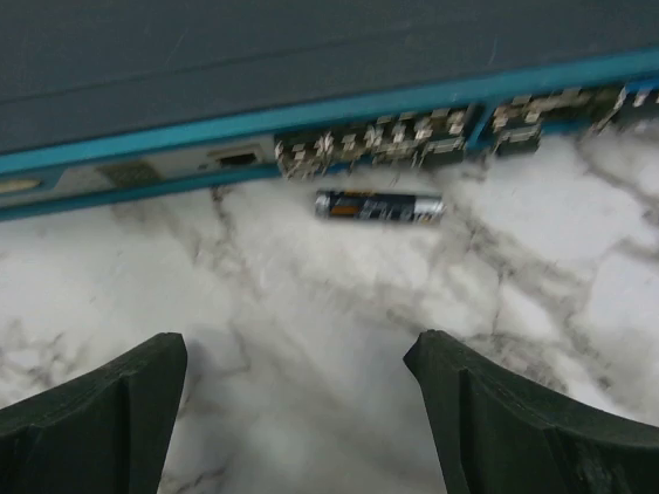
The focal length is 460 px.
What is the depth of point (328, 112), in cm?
12.2
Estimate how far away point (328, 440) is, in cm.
15.2
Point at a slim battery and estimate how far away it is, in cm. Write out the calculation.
Pixel: (361, 205)
Opposite edges: (315, 203), (441, 209)
Size in pixels = √((441 - 315)² + (209 - 203)²) = 126 px
Actual size ≈ 4.3 cm
Distance = focal length × actual size / size in pixels = 460 × 4.3 / 126 = 15.7 cm
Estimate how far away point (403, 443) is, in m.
0.150
